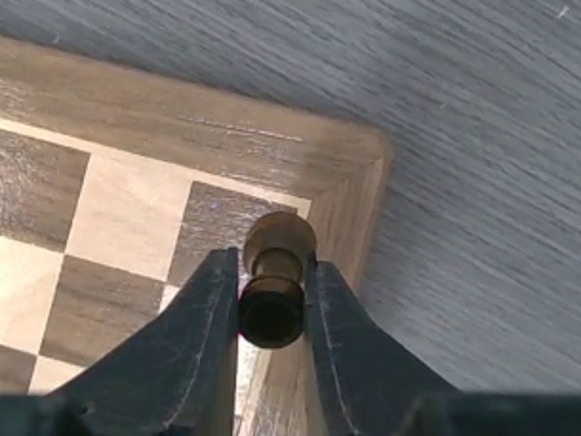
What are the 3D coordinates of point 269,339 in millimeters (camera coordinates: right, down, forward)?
(-4, 22, 138)

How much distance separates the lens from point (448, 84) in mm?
228

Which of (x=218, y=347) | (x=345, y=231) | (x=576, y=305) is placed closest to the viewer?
(x=218, y=347)

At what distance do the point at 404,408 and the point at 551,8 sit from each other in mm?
183

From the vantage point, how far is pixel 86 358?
21.3 cm

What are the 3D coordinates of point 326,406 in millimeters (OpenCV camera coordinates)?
(4, 20, 79)

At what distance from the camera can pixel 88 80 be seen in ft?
0.695

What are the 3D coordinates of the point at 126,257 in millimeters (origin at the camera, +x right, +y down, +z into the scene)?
(-46, 11, 212)

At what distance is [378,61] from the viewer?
230 mm

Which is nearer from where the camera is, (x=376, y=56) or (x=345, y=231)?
(x=345, y=231)

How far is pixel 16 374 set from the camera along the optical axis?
8.43 inches

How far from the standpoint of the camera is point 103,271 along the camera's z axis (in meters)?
0.212

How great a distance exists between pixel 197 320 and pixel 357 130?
11.2 cm

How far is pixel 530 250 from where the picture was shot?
228 mm

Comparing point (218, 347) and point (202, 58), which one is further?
point (202, 58)

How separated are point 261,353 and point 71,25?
0.395 feet

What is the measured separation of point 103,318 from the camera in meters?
0.212

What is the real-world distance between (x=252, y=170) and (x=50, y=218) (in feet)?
0.196

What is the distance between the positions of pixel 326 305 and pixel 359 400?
0.119ft

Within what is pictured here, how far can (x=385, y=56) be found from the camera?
23.0cm

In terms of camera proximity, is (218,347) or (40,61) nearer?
(218,347)

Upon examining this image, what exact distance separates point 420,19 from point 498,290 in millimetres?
86

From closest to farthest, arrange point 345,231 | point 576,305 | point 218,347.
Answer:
point 218,347, point 345,231, point 576,305
